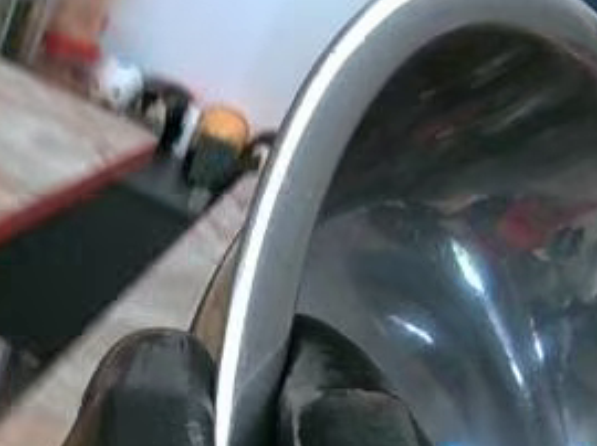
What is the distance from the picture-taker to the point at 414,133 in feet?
0.48

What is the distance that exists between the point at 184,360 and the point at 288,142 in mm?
25

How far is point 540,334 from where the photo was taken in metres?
0.19

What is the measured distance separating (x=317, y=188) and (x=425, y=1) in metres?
0.04

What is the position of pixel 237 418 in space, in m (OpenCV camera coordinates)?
(-0.005, 0.017, 0.077)

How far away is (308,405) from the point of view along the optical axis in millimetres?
74

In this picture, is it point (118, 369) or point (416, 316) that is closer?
point (118, 369)

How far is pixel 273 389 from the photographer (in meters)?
0.08

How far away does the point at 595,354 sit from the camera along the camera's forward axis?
19.2 cm

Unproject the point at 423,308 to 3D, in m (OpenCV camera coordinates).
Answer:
(0.023, 0.016, 0.171)

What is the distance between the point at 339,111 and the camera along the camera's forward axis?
9.6cm

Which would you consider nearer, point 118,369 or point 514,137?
point 118,369

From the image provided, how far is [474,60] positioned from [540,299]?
0.217ft

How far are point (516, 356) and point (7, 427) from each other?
245mm

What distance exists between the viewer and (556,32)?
5.57 inches

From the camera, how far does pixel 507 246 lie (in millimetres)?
178

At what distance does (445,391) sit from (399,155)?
51 millimetres

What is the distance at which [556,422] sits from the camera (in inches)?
7.48

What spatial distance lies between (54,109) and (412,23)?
820 mm

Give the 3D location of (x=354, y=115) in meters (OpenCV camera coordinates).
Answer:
(0.006, -0.011, 0.098)
